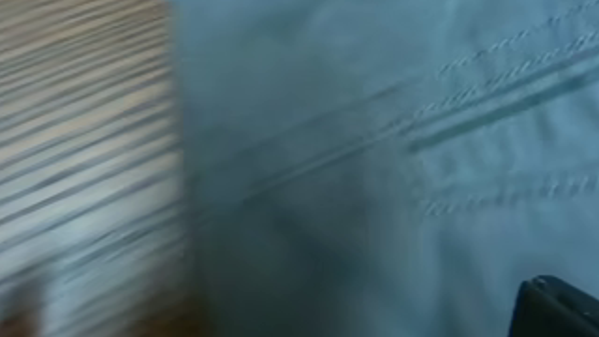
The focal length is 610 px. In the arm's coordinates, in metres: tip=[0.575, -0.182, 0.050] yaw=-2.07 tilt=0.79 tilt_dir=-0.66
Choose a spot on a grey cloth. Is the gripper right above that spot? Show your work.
Grey cloth: pixel (508, 15)
Spot straight below the gripper: (201, 307)
Offset right in the image ≈ 0.082 m
Offset up in the image ≈ 0.077 m
Image right, in the arm's axes = (cos(yaw), sin(yaw)) = (cos(-2.07), sin(-2.07)) = (-0.479, -0.878)
Image up, in the arm's axes = (-sin(yaw), cos(yaw)) = (0.878, -0.479)
Move = offset right * image right + offset up * image up = 0.082 * (-0.479, -0.878) + 0.077 * (0.878, -0.479) = (0.028, -0.109) m
Goal = tip + move = (0.575, -0.182) + (0.028, -0.109) = (0.603, -0.291) m
Length of the move = sqrt(0.028^2 + (-0.109)^2) = 0.113 m
Lined up (within 0.02 m)? 0.113 >= 0.02, so no
